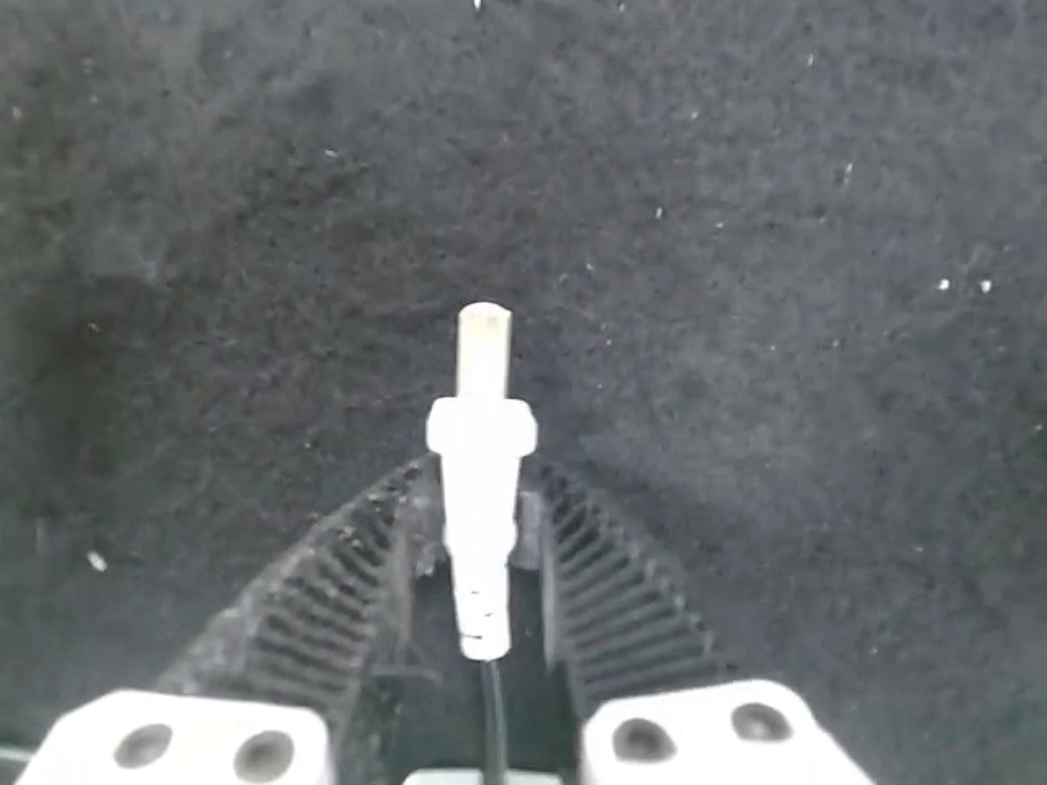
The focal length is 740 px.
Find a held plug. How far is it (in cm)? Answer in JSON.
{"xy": [478, 475], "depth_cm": 10.4}
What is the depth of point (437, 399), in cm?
11.0
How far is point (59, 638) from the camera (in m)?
0.126
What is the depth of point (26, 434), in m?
0.119
